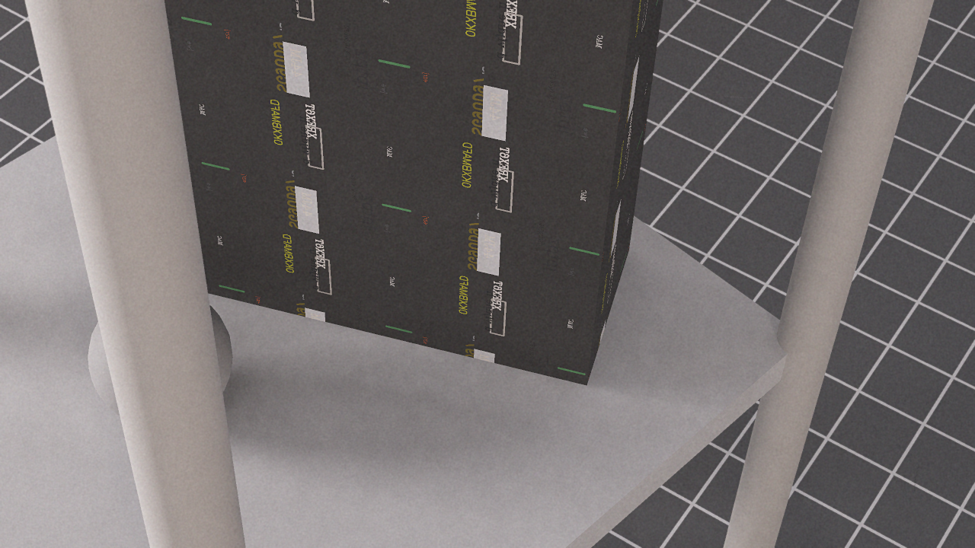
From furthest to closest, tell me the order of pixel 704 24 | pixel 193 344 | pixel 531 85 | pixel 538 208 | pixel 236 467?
pixel 704 24, pixel 236 467, pixel 538 208, pixel 531 85, pixel 193 344

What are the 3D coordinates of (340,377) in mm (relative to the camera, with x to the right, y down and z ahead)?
(-47, 33, 540)

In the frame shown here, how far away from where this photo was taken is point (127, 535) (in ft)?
1.641

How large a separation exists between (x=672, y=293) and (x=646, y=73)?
0.097 m

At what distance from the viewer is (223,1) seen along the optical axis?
0.460 m

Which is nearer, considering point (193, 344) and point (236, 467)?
point (193, 344)

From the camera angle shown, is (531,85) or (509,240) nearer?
(531,85)

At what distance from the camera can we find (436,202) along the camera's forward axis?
1.627 feet

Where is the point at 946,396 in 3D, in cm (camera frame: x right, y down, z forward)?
(25.7, 6.9, 96.0)

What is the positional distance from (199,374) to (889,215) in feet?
2.682

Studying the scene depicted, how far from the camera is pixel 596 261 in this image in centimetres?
49.5

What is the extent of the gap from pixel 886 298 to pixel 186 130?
600mm

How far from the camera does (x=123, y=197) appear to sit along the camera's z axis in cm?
25.2

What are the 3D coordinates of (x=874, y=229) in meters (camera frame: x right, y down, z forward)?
(0.235, -0.027, 1.042)

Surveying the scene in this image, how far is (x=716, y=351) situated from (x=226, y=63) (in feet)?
0.604

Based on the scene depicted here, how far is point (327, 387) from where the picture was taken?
537 mm

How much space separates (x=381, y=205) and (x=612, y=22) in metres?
0.107

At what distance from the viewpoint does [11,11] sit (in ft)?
3.773

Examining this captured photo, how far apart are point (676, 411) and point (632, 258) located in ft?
0.211

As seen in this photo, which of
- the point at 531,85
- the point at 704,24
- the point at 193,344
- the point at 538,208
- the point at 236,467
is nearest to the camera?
the point at 193,344

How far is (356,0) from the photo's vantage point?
0.446 m

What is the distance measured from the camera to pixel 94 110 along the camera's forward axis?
0.238 m

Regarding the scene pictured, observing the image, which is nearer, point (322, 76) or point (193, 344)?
point (193, 344)
